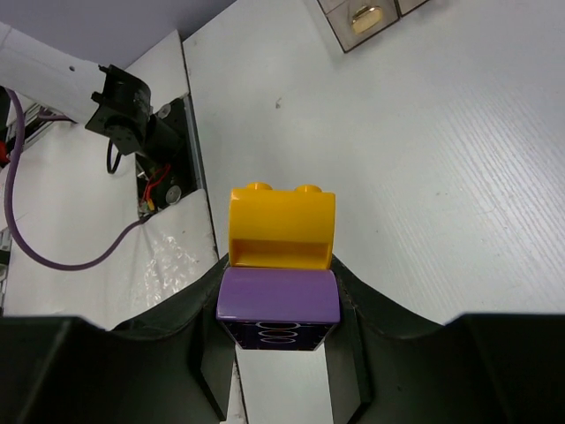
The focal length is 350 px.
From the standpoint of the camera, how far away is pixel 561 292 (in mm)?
265

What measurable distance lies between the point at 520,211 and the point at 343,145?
18.9cm

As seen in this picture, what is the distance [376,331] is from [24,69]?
0.450 meters

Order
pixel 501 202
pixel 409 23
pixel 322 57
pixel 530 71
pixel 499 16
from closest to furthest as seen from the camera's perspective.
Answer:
pixel 501 202
pixel 530 71
pixel 499 16
pixel 409 23
pixel 322 57

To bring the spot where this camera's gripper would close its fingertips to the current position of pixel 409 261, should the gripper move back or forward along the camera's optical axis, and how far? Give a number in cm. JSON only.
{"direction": "forward", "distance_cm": 17.9}

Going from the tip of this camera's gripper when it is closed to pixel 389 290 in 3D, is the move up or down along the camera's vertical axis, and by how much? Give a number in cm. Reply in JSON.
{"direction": "down", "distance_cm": 5.4}

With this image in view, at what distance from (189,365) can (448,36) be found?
0.443 metres

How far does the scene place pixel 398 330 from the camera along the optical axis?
0.065 meters

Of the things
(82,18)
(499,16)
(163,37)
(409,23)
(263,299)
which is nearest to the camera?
(263,299)

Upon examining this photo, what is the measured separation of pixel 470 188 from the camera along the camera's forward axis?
0.323 meters

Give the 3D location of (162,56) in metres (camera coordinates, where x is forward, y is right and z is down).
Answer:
(0.669, -0.226, -0.299)

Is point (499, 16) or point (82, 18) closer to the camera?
point (499, 16)

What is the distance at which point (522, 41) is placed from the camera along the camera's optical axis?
1.137ft

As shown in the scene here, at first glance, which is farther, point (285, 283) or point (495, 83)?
point (495, 83)

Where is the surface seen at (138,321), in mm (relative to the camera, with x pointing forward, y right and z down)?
(78, -32, 25)

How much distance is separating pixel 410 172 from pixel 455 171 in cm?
4.3

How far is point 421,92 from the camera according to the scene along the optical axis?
0.382 metres

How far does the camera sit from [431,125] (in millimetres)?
363

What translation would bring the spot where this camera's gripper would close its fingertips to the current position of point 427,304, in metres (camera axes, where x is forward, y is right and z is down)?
(0.159, 0.132, 0.063)

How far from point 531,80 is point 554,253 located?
16.9 centimetres

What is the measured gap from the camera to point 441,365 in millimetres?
40

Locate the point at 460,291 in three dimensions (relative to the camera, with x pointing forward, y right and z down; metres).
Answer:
(0.299, 0.157, 0.070)

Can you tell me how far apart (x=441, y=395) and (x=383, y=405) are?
0.024 meters

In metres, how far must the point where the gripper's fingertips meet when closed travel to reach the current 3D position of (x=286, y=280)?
0.051

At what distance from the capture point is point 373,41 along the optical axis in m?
0.438

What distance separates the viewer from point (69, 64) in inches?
15.40

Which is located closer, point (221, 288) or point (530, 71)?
point (221, 288)
